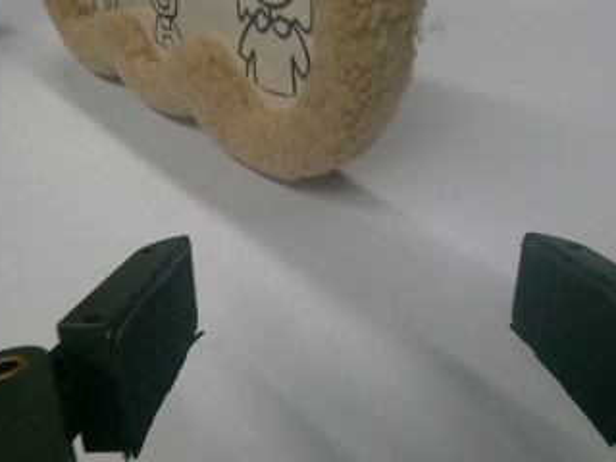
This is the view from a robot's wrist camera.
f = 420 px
Query: Would you say the point at 24,260 or the point at 385,255 is farther from the camera?
Result: The point at 24,260
Query: what is distance of the point at 206,384 to the camera
A rough figure will do.
Result: Approx. 13 cm
Query: So how far away from us is the point at 472,52 in this picture? A rough figure will do.
Result: Approx. 24 cm
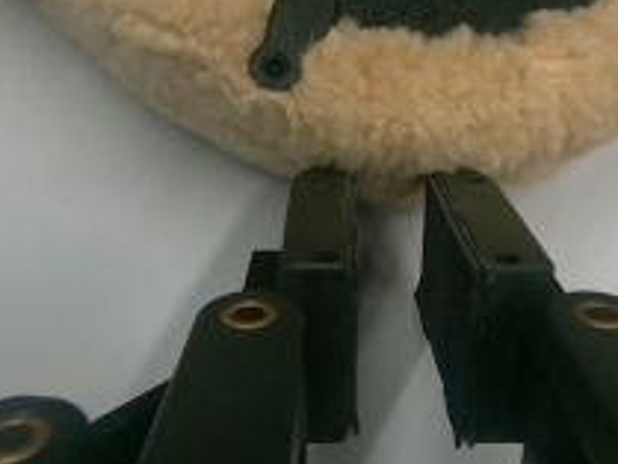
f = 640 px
Query: Would you say the point at 10,403 or the point at 25,149 is farther from the camera?
Result: The point at 25,149
Query: what is distance of the point at 317,243 to the camera
A rough figure will do.
Result: Approx. 9 cm
Query: So how far away from us is the point at 28,4 in this picture? A rough figure will do.
Result: Approx. 13 cm
